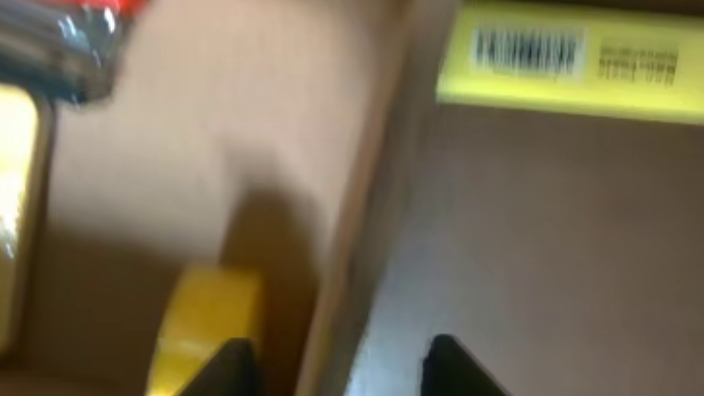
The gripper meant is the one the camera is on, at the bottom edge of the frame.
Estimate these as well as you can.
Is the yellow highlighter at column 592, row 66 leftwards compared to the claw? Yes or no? No.
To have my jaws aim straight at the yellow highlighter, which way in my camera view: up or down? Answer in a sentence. Go up to aim at the yellow highlighter.
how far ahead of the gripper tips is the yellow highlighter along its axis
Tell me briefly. 8.7 cm forward.
